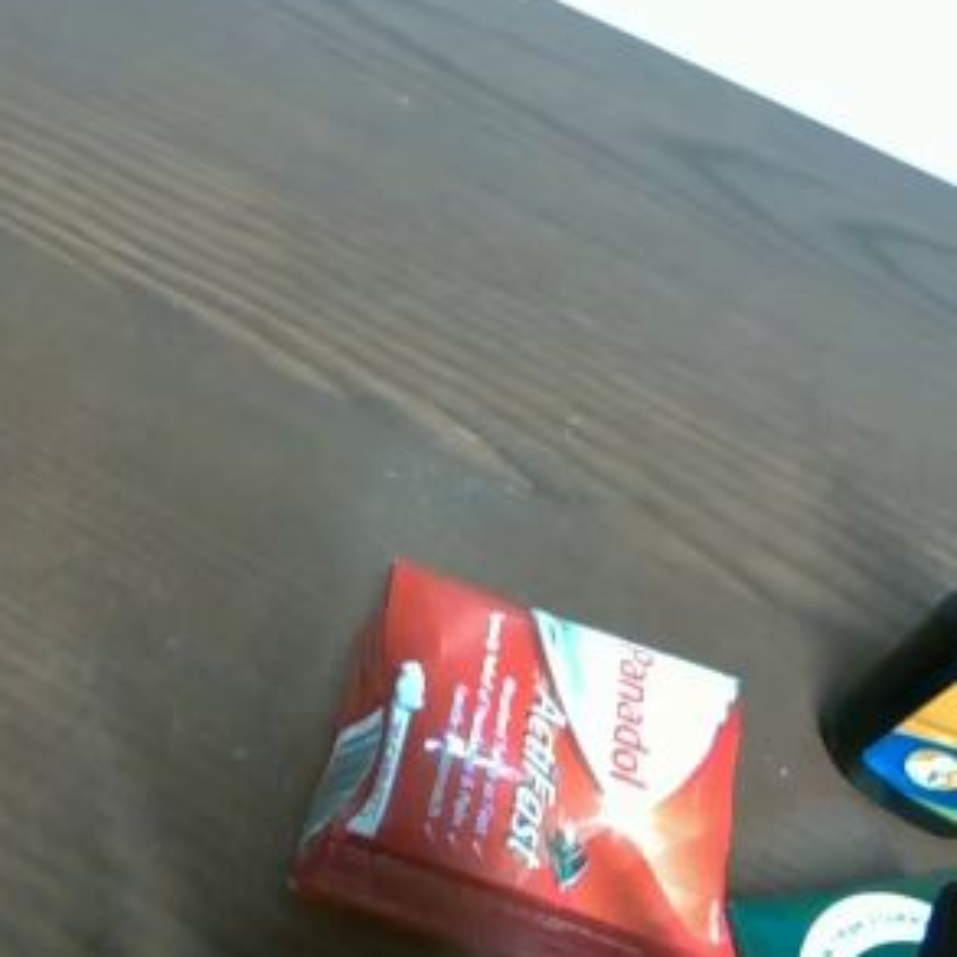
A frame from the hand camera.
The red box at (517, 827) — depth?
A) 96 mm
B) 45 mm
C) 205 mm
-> C) 205 mm
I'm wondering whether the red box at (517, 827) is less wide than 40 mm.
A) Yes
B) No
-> B) No
